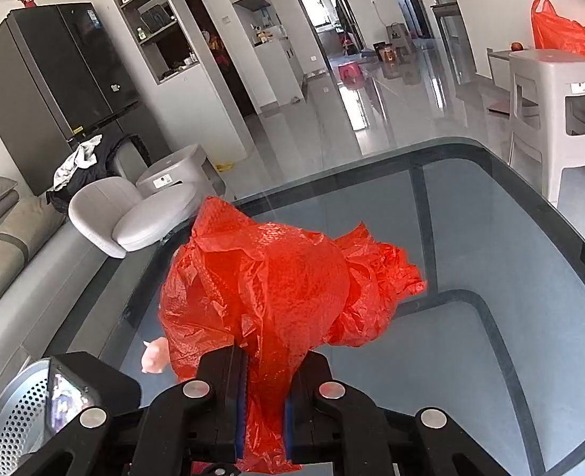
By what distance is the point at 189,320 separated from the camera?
11.1cm

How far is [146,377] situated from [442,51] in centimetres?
529.0

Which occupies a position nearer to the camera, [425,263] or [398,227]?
[425,263]

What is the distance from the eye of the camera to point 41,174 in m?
1.561

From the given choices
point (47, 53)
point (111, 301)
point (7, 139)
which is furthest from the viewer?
point (7, 139)

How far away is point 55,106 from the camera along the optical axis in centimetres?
133.0

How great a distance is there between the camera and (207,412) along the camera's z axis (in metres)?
0.072

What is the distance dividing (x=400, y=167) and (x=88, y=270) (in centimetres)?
97.6

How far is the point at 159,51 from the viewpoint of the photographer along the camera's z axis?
2235 millimetres

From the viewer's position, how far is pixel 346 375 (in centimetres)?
30.0

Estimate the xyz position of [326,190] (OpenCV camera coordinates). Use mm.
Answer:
(67, -91, 629)

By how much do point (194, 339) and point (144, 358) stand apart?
0.298 meters

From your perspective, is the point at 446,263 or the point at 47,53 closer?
the point at 446,263

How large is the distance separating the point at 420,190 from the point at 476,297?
24.9 cm

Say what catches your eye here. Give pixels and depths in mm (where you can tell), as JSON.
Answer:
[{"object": "white stool", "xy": [563, 117]}, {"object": "crumpled red plastic bag", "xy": [286, 293], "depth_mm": 99}]

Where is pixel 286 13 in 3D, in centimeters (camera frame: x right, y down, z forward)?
(-0.6, -355.2, 430.1)

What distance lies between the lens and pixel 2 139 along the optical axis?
1.416m

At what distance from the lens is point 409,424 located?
0.231ft
